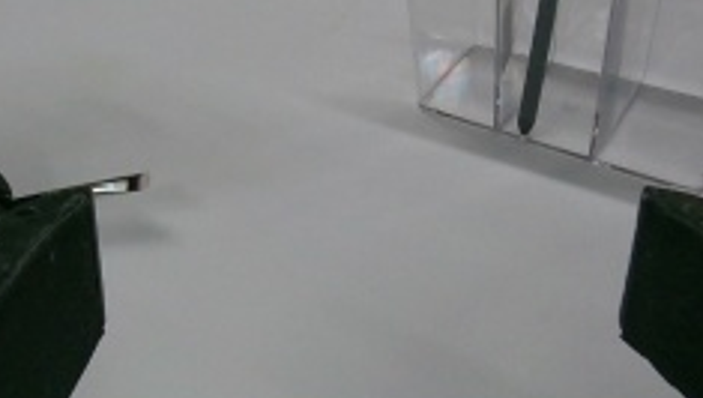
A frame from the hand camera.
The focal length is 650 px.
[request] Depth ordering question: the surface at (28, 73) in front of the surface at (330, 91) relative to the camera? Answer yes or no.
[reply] no
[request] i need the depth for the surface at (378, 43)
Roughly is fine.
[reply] 36 cm
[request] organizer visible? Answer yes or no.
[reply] yes
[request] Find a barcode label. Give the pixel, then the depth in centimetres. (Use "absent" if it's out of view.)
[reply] absent
